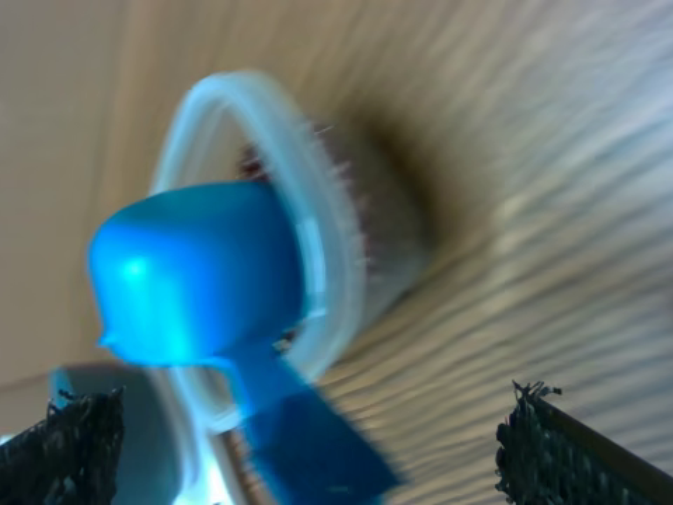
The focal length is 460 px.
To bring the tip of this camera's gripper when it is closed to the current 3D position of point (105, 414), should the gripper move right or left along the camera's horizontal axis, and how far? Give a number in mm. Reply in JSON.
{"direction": "left", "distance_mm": 41}

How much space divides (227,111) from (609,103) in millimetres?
129

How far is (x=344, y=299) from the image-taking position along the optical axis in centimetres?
13.1

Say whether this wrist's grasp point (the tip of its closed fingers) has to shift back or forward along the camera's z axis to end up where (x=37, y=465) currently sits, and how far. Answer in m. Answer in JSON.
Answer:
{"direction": "back", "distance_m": 0.029}

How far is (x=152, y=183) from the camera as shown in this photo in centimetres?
41.4

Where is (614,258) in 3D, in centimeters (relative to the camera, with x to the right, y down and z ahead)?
(8.4, 0.2, 13.9)

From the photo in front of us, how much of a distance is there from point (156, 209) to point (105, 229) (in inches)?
0.77

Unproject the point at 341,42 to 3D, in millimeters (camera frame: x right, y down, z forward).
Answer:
(2, -96, 208)

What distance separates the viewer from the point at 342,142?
0.574ft

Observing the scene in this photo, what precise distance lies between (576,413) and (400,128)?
0.124 meters

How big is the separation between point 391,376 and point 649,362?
109mm

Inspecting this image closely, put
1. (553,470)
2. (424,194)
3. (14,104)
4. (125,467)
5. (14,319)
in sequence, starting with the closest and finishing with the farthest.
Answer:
(553,470)
(424,194)
(125,467)
(14,104)
(14,319)

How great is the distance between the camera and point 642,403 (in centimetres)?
13.9

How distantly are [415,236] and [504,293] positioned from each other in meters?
0.039

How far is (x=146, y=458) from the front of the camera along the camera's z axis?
1.125ft

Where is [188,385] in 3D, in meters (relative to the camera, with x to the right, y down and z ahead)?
(-0.076, 0.068, 0.232)

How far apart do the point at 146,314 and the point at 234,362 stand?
35 mm

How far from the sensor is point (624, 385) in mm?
143

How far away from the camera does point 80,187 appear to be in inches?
23.23

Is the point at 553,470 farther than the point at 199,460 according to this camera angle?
No

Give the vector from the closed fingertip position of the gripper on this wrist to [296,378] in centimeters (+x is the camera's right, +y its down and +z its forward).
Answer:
(-1.0, 0.6, 5.1)

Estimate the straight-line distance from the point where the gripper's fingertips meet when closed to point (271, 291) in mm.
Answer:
71

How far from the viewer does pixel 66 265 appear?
0.724 m

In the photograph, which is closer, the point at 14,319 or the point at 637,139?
the point at 637,139

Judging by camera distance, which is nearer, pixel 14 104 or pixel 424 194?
pixel 424 194

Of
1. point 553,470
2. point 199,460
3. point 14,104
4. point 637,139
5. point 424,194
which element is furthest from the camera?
point 14,104

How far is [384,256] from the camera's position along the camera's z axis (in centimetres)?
15.5
